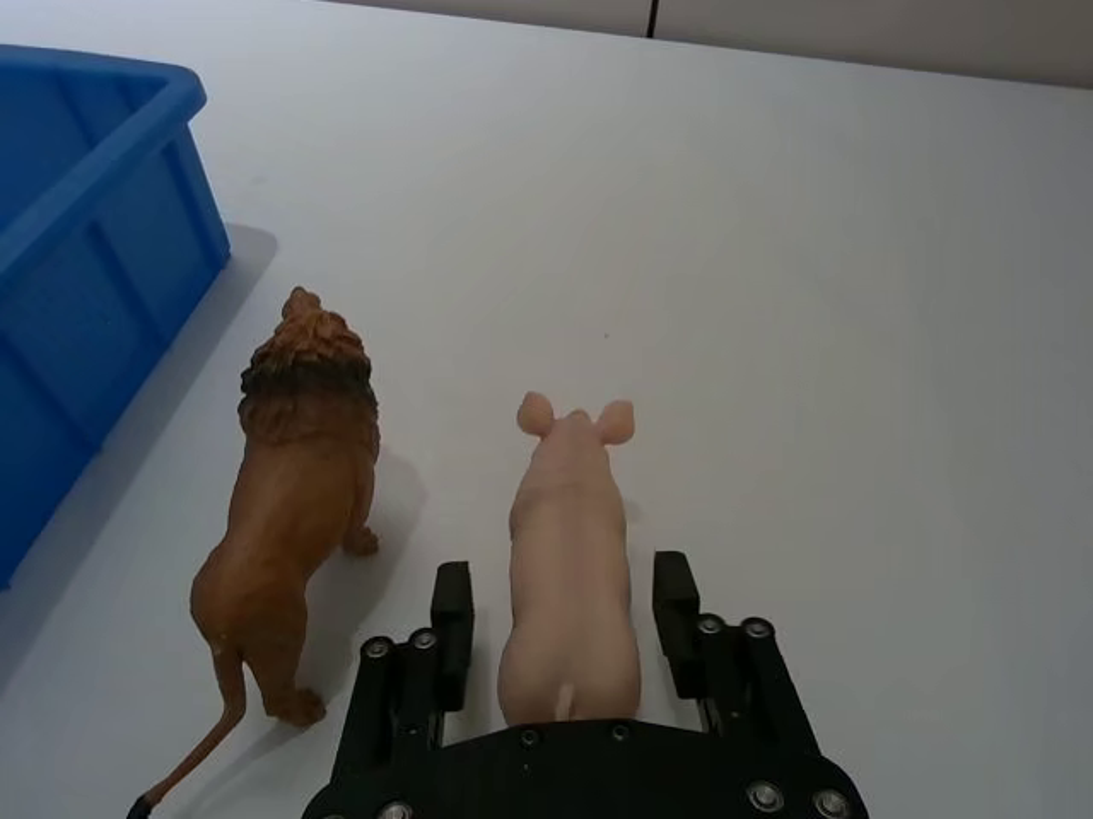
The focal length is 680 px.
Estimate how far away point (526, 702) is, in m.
0.136
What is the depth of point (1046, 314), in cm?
27.4
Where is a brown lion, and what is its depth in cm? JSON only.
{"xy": [299, 495], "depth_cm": 15.0}
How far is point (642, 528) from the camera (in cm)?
20.4
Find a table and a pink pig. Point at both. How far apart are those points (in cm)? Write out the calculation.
Table: pixel (820, 306), depth ≈ 27.4 cm
Pink pig: pixel (574, 512), depth ≈ 16.0 cm
Offset across the image ≈ 12.5 cm
Depth offset = 27.4 − 16.0 = 11.4 cm
Total distance = √(offset across the image² + depth offset²) = √(12.5² + 11.4²) = 16.9 cm
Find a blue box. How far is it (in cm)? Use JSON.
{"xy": [122, 207], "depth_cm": 20.5}
